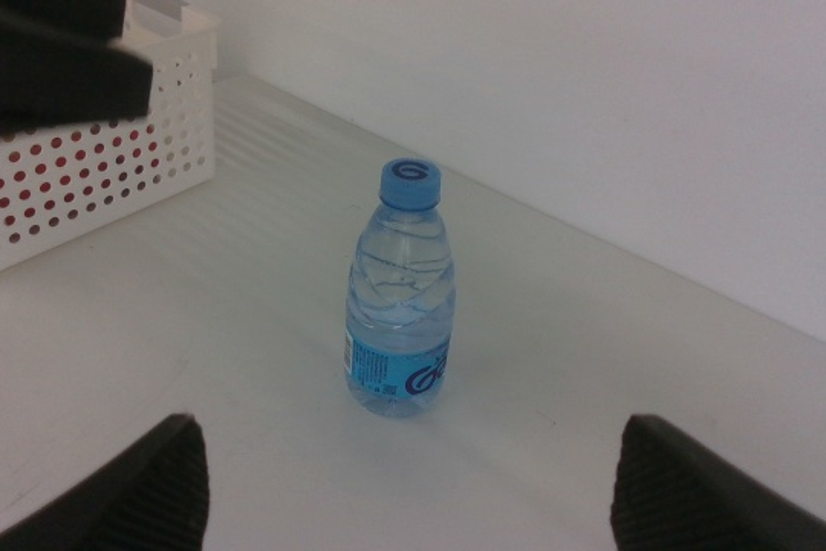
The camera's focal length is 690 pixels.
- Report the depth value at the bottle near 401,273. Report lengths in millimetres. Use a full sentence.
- Measured from the camera, the bottle near 401,273 is 369 millimetres away.
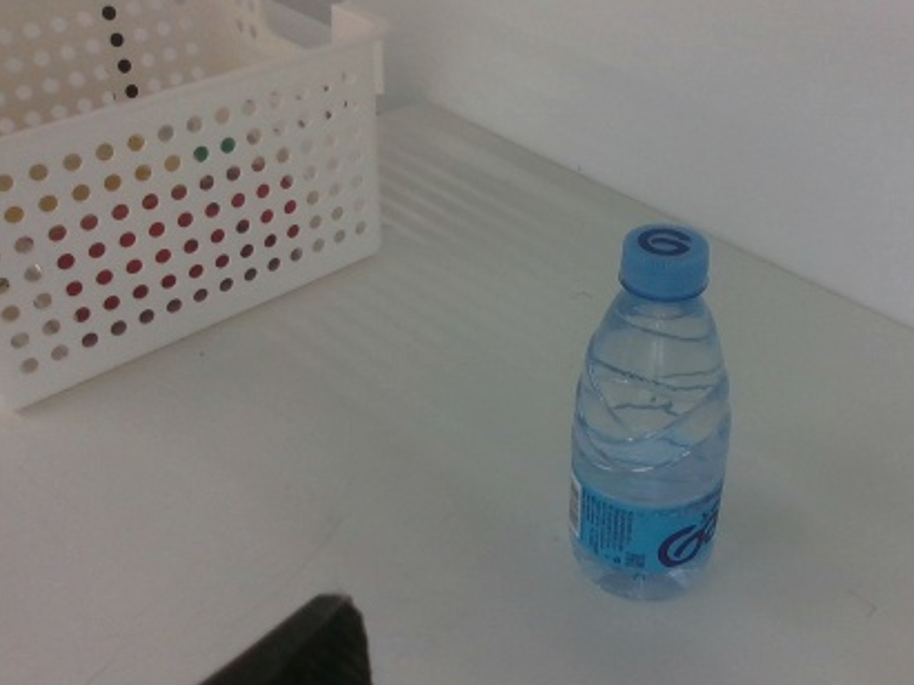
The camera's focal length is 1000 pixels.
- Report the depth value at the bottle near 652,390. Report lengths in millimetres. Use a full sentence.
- Measured from the camera, the bottle near 652,390 is 369 millimetres away.
